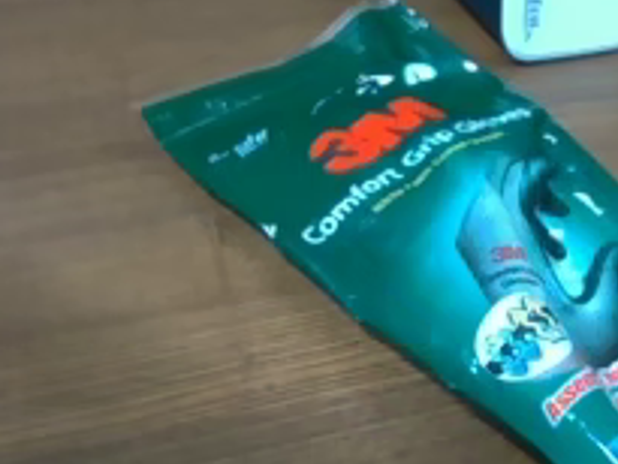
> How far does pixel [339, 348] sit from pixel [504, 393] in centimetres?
7.3 centimeters
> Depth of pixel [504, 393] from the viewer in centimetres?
28.8 centimeters
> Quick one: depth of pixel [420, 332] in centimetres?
31.8 centimeters
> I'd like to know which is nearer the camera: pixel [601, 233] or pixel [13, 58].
Pixel [601, 233]
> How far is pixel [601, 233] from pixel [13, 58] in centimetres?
28.5 centimeters
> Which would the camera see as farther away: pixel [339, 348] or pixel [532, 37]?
Pixel [532, 37]
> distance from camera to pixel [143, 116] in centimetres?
45.5 centimeters
